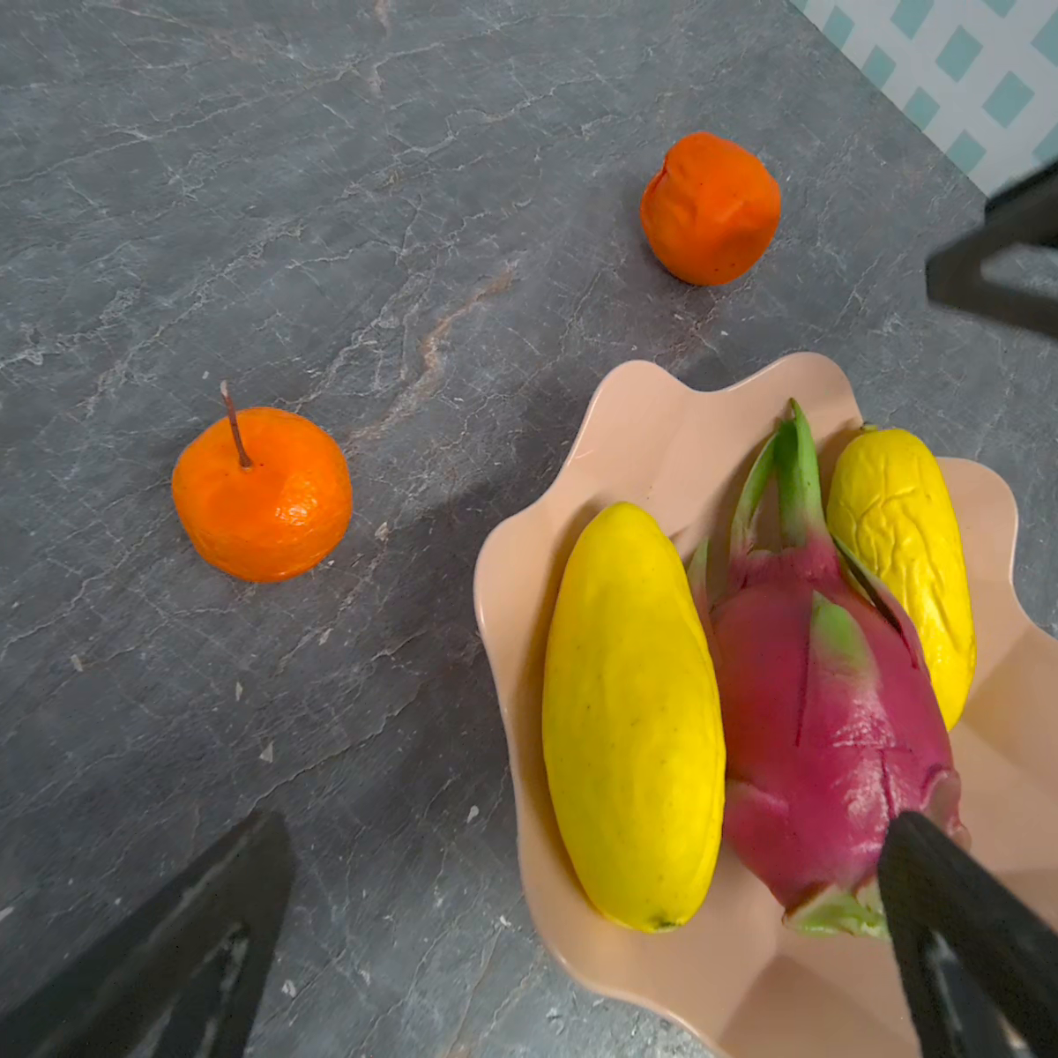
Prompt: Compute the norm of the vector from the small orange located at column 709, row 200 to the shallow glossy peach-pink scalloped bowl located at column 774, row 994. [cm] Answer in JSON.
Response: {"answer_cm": 32.6}

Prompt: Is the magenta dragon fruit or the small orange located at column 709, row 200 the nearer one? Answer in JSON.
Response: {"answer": "magenta dragon fruit"}

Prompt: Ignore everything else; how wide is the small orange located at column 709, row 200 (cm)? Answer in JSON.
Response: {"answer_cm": 7.4}

